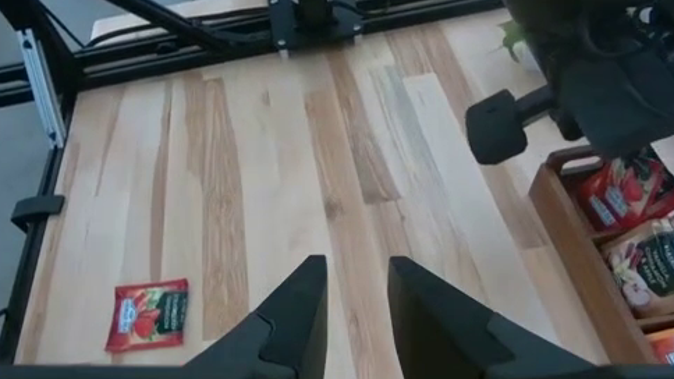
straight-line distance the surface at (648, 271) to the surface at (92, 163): 586mm
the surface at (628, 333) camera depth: 350mm
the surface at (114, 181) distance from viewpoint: 531mm
